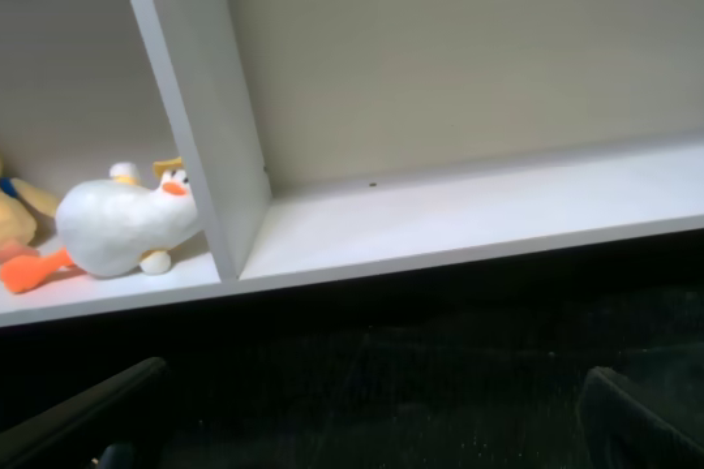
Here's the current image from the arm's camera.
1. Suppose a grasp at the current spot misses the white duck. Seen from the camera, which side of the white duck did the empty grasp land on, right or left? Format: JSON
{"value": "right"}
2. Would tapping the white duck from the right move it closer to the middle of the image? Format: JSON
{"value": "no"}
